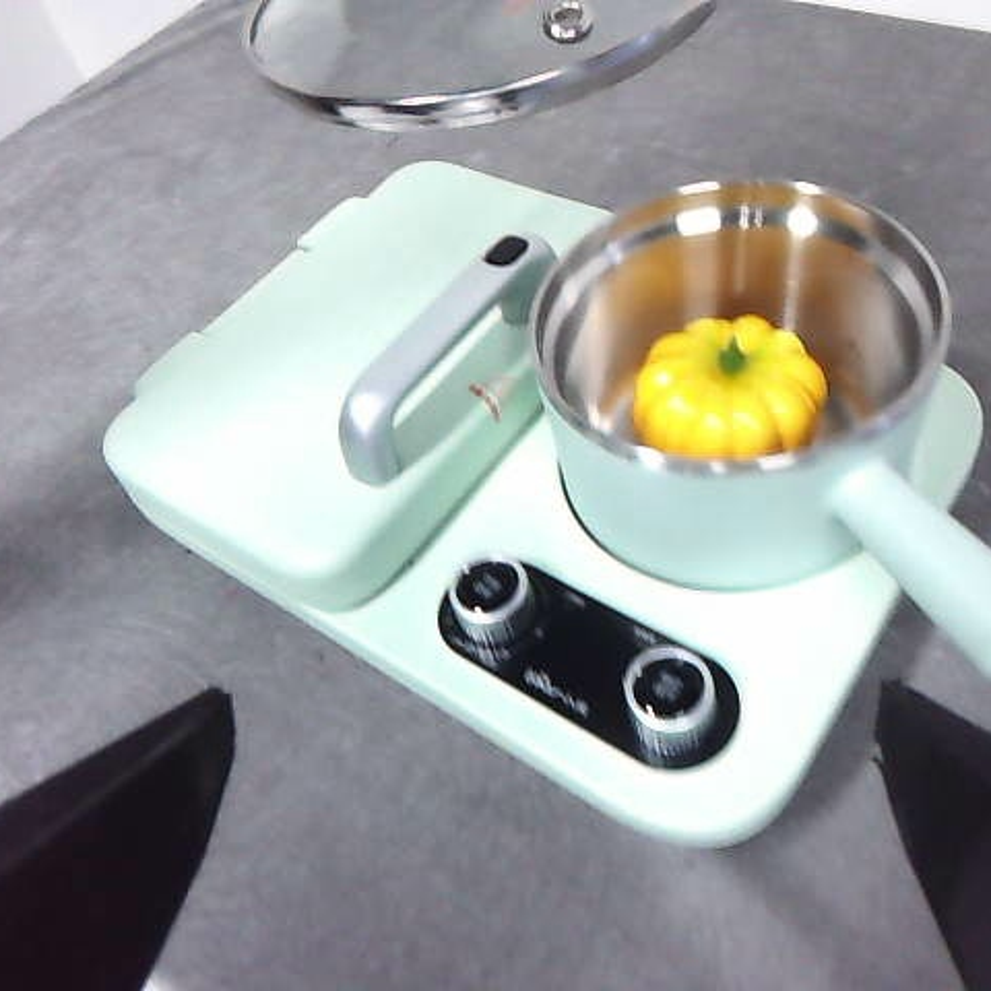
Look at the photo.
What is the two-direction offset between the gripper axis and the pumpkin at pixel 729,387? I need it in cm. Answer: right by 7.2cm, then down by 2.4cm
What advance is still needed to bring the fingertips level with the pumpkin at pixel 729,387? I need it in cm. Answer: around 26.3cm
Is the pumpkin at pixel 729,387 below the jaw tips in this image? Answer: no
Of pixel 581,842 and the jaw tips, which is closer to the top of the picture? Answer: the jaw tips
